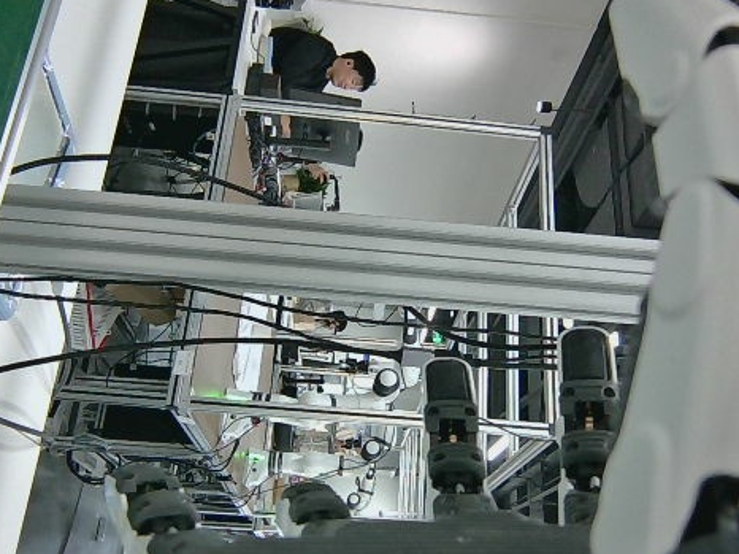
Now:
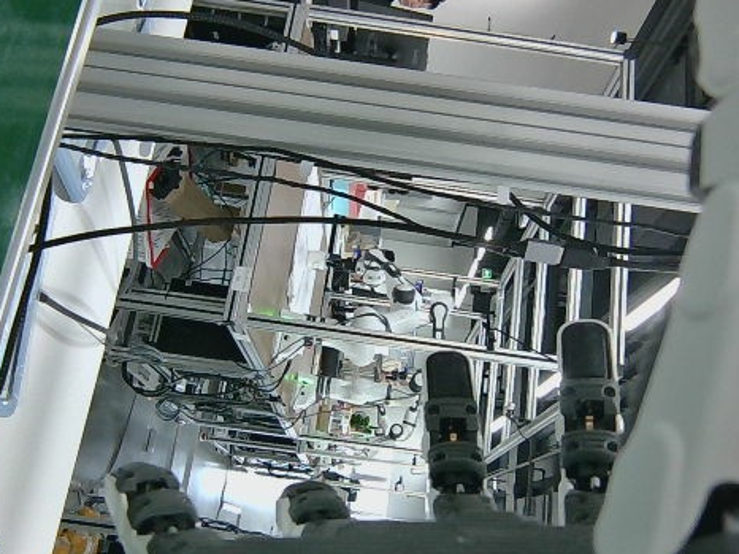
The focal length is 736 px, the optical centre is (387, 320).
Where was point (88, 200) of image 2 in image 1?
[16, 315]
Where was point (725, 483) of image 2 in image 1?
on the gripper
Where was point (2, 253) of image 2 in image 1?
out of view
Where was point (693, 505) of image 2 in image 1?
on the gripper
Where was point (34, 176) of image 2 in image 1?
out of view
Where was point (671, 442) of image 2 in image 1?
on the gripper
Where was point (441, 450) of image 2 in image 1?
on the gripper
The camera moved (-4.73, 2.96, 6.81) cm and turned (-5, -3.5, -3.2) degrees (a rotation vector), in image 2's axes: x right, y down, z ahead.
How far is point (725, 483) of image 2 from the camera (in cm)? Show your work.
Match in image 1: it moves with the camera, so can't triangulate
Depth ≈ 8.1 cm
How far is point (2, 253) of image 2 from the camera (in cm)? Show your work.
Match in image 1: out of view, so can't triangulate
Depth ≈ 28.2 cm
